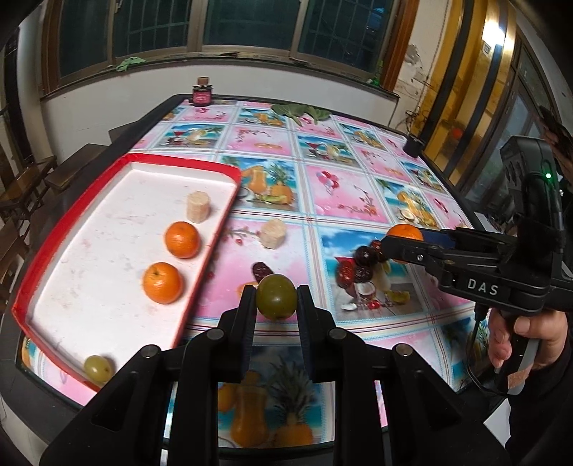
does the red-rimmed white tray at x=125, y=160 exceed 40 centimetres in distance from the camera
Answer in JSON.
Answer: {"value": false}
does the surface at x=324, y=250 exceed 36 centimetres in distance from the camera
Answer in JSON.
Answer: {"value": false}
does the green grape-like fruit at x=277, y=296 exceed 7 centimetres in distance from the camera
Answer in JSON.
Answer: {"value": true}
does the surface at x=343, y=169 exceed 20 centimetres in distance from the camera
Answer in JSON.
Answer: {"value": true}
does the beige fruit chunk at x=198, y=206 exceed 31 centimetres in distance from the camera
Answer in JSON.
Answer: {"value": false}
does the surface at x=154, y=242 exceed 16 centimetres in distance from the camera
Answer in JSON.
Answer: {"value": true}
